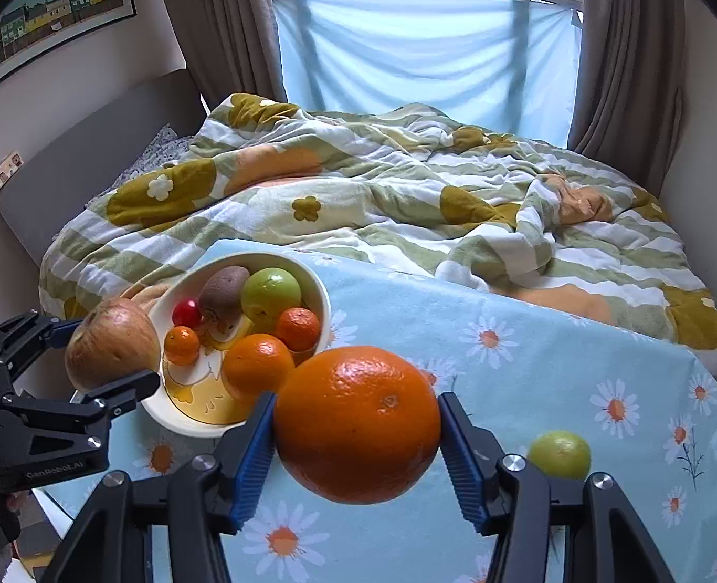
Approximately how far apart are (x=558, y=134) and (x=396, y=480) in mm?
1630

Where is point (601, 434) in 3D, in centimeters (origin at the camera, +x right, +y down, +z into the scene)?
(21.7, 12.0, 20.4)

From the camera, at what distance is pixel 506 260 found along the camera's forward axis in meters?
0.526

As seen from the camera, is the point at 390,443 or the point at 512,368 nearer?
the point at 390,443

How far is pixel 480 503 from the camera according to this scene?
0.062 m

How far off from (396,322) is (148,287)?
2.106ft

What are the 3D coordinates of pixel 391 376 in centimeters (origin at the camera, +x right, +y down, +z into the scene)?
(1.0, 2.7, 9.9)

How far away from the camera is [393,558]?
0.554 ft

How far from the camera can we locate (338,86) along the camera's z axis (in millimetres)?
1337

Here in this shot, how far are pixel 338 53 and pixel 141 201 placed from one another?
110.6 centimetres

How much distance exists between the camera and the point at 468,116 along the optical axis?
4.129ft

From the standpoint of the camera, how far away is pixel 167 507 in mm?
56

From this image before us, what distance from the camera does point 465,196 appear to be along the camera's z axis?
2.238 ft

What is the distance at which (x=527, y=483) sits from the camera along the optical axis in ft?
0.201

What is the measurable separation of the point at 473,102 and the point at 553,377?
1.382 metres

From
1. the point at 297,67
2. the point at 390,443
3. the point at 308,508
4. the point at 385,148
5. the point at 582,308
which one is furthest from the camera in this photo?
the point at 297,67

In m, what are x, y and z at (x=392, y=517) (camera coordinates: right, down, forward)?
(0.026, 0.162, 0.191)

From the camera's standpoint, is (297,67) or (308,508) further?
(297,67)

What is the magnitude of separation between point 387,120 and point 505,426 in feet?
3.762

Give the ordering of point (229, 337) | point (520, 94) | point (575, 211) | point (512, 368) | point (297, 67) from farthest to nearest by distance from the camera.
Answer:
point (297, 67), point (520, 94), point (575, 211), point (229, 337), point (512, 368)

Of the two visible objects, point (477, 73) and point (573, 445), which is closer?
point (573, 445)

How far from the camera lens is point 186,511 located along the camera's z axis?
5.1 cm

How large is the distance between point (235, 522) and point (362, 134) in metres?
0.969
